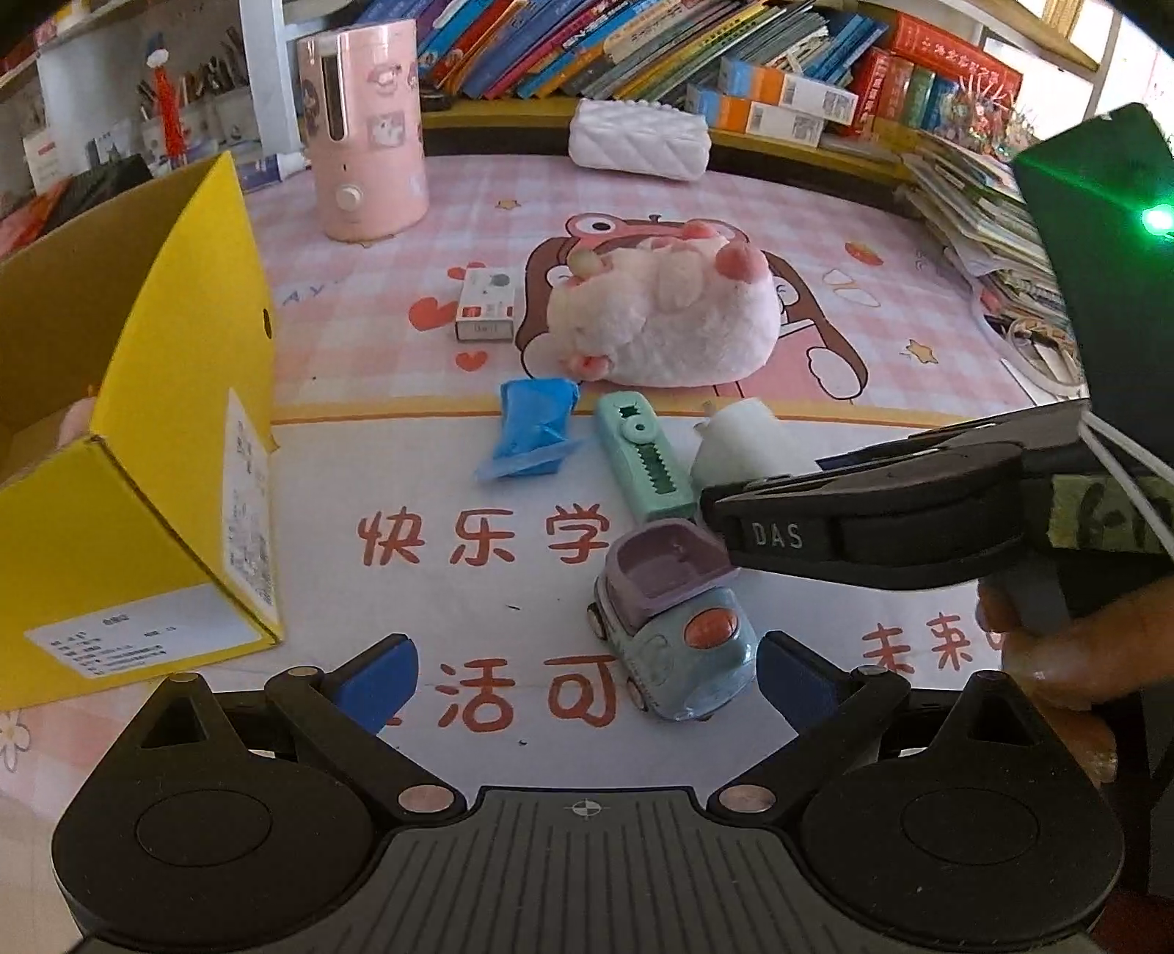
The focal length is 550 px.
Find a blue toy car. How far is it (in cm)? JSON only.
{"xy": [687, 643], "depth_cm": 15.0}
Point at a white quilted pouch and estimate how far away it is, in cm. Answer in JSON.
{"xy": [662, 140], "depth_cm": 38.9}
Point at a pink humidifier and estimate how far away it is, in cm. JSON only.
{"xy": [360, 87], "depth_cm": 24.5}
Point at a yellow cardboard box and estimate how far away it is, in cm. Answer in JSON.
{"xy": [136, 568], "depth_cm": 11.3}
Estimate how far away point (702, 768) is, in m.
0.166
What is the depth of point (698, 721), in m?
0.175
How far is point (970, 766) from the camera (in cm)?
5.6
